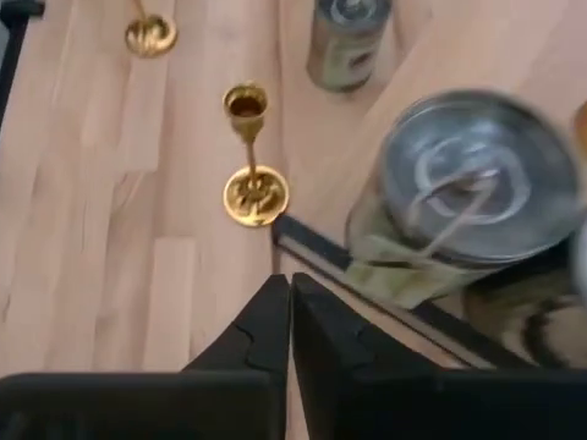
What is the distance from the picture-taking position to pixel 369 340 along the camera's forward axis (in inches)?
2.75

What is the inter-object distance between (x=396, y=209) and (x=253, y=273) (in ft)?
0.81

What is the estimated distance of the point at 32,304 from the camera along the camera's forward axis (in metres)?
0.36

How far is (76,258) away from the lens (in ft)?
1.26

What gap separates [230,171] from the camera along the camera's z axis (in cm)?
42.3

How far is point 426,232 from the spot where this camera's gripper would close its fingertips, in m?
0.07

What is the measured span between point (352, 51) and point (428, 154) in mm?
274

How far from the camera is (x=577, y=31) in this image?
31.2 cm

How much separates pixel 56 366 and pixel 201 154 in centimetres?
25.4

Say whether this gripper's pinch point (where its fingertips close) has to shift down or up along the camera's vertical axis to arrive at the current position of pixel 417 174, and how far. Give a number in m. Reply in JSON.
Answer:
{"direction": "up", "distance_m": 0.038}

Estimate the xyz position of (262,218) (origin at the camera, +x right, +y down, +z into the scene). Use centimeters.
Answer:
(-3.2, -0.2, 40.0)

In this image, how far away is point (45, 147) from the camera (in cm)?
42.7

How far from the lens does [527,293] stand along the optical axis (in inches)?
7.52

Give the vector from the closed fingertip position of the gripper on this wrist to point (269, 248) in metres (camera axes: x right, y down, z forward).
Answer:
(-0.024, 0.009, 0.285)

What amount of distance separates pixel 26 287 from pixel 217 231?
0.20 m

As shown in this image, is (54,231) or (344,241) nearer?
(344,241)

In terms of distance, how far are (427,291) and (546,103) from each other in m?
0.20

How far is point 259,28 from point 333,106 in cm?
14.6

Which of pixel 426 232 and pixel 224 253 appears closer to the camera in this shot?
pixel 426 232

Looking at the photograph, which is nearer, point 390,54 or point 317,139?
point 317,139

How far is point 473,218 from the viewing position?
6.25 inches

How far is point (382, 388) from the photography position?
0.05 meters

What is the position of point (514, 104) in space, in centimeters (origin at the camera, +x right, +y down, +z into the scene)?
(9.2, -4.9, 17.6)

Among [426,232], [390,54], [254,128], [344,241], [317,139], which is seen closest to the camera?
[426,232]

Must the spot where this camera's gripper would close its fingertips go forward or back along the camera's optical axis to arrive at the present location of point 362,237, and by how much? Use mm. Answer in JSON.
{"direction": "forward", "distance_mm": 66}

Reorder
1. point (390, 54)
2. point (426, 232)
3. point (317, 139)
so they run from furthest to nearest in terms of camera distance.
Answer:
point (390, 54) > point (317, 139) > point (426, 232)

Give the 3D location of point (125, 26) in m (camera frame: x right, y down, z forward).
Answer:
(-0.218, -0.251, 0.493)
